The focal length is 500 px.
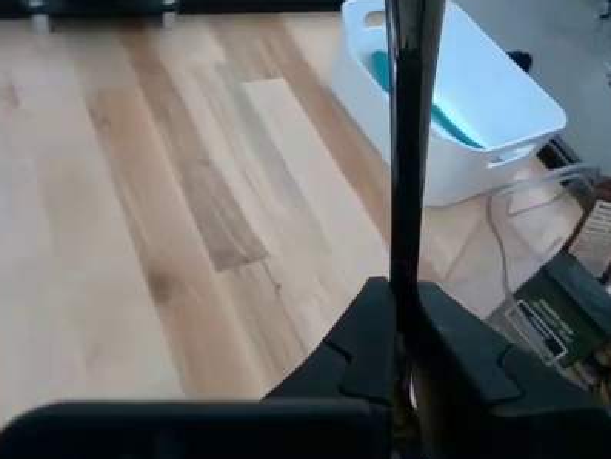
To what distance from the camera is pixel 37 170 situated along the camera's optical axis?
36.7 cm

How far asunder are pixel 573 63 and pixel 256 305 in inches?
106.54

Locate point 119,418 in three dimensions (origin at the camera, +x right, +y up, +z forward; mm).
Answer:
(-13, -13, 36)

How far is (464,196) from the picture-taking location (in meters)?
0.428

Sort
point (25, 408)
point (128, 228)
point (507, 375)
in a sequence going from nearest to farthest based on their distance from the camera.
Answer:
1. point (507, 375)
2. point (25, 408)
3. point (128, 228)

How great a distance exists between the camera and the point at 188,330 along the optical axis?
0.320m

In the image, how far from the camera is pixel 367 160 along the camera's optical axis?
17.61 inches

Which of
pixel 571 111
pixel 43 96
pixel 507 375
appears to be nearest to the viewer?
pixel 507 375

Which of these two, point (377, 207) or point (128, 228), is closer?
point (128, 228)

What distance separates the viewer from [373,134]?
455 millimetres

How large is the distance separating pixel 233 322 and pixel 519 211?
28.1cm

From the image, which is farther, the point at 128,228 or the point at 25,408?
the point at 128,228

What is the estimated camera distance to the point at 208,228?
36.8cm

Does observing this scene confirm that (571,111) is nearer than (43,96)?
No

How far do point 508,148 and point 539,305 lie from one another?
5.11 inches

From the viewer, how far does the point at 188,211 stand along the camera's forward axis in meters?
0.373

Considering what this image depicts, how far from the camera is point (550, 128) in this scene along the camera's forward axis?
39.4cm

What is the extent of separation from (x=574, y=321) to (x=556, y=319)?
1.3 cm

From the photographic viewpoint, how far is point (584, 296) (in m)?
0.292

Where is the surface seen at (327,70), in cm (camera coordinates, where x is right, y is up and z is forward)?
(2.3, 16.5, 51.4)

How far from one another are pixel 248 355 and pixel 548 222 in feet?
0.992

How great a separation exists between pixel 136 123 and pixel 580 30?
3085mm

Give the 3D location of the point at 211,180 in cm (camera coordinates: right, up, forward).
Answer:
(-7.1, 3.8, 39.5)
